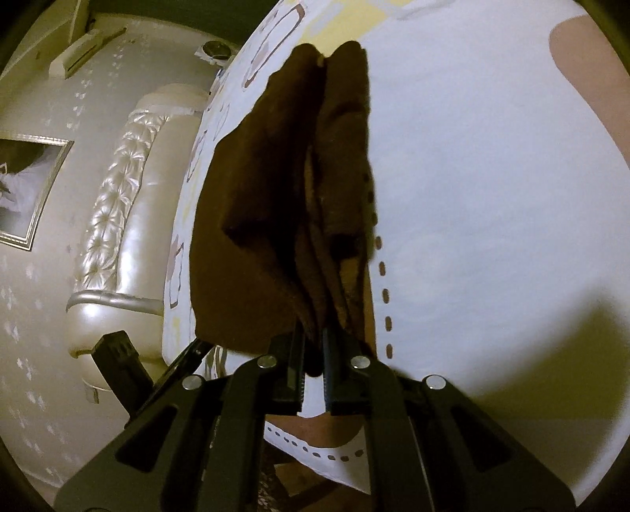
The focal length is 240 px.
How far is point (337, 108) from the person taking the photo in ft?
0.409

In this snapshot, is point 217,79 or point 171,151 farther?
point 217,79

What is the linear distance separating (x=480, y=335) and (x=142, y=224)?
4.149ft

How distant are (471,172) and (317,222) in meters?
0.075

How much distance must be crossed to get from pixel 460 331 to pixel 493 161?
6.3 cm

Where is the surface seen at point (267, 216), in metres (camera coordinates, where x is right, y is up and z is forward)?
(-0.024, 0.019, 0.120)

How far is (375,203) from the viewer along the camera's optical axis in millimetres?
111

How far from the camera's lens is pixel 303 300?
11.3cm

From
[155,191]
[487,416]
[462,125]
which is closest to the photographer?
[487,416]

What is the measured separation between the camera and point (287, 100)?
0.452 feet

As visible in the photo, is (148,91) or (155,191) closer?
(155,191)

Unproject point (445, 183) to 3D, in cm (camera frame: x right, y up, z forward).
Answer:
(5.2, 2.8, 8.3)

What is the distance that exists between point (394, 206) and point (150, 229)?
1188 millimetres

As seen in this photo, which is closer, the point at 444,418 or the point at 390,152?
the point at 444,418

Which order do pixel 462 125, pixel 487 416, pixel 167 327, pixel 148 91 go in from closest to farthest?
pixel 487 416 → pixel 462 125 → pixel 167 327 → pixel 148 91

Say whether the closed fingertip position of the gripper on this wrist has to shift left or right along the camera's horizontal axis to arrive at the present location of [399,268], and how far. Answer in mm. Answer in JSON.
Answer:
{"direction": "right", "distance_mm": 34}

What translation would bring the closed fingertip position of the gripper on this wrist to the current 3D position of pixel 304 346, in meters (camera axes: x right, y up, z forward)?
(-0.005, -0.002, -0.034)

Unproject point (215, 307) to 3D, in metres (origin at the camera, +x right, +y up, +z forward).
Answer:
(-0.083, -0.045, 0.189)

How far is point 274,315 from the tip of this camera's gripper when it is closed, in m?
0.031

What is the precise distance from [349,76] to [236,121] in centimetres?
35.2

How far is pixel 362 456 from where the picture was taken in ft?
0.279

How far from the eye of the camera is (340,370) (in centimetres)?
7.8

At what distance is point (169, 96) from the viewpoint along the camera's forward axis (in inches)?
46.87

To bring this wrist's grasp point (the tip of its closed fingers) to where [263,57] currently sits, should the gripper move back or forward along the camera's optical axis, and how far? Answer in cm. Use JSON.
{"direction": "forward", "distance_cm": 27.2}

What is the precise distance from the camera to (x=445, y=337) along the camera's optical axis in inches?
2.89

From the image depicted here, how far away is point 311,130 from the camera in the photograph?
0.448ft
